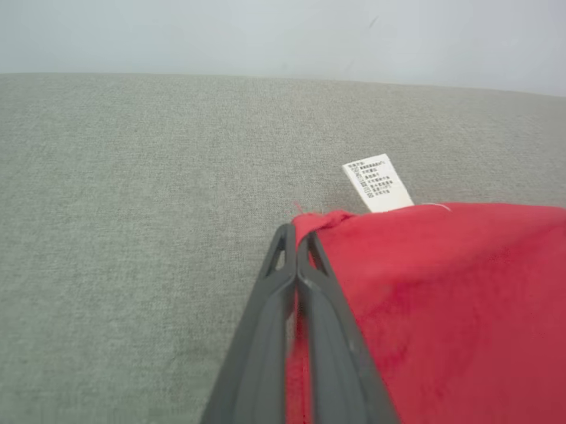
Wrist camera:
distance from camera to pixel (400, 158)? 21.5 cm.
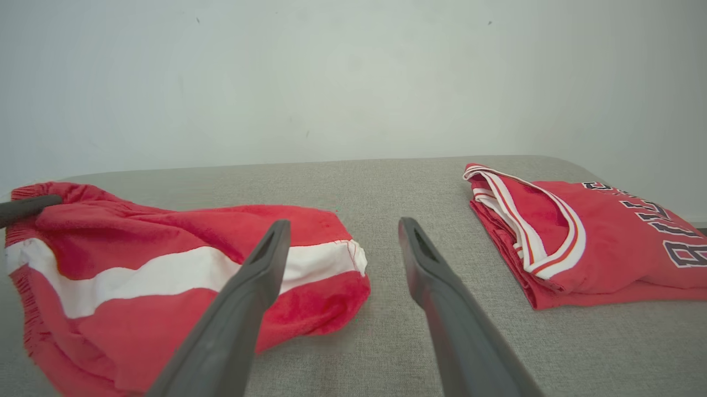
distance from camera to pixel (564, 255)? 21.3 cm.
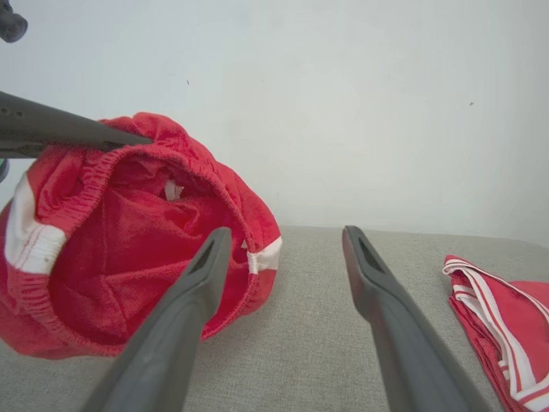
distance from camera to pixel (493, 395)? 19.1 cm.
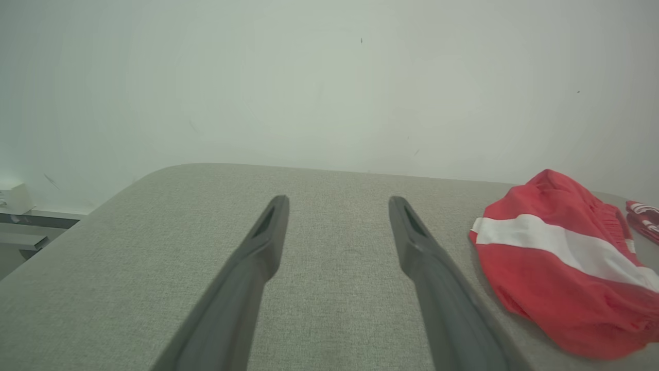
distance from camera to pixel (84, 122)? 61.4 cm.
